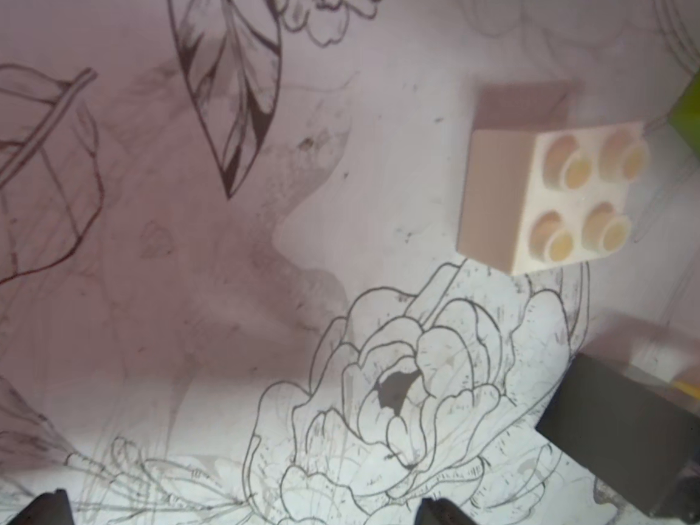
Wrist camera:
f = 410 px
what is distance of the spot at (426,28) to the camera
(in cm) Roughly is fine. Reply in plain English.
Estimated at 11 centimeters.
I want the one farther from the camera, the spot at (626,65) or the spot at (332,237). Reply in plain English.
The spot at (626,65) is farther.
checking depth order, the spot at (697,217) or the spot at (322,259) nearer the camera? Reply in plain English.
The spot at (322,259) is closest.
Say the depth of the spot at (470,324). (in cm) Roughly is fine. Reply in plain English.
That's 14 centimeters.
